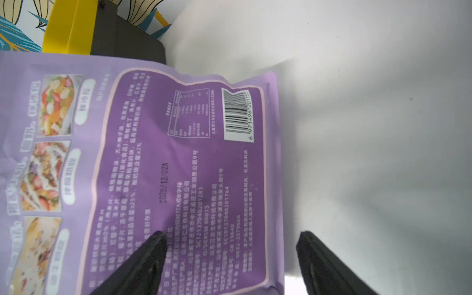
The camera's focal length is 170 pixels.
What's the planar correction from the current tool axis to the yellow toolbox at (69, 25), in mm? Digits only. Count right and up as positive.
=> [-252, 127]
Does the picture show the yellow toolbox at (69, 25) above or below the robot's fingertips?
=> above
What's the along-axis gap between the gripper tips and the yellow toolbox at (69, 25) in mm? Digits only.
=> 236
